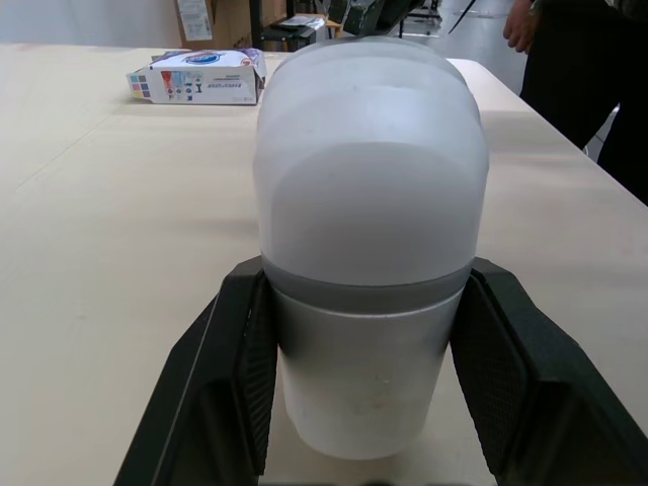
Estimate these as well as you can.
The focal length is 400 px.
Looking at the point at (381, 187) and the point at (620, 265), what sits nearer the lens is the point at (381, 187).
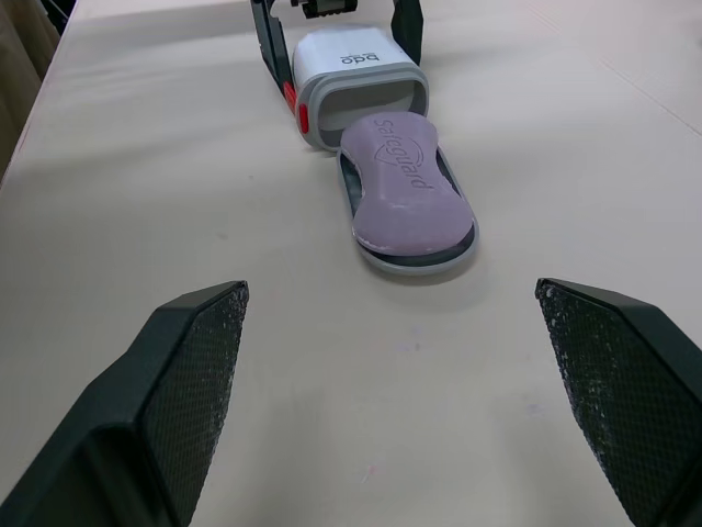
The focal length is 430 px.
Looking at the point at (203, 402) and the point at (281, 213), what sits nearer the lens is the point at (203, 402).
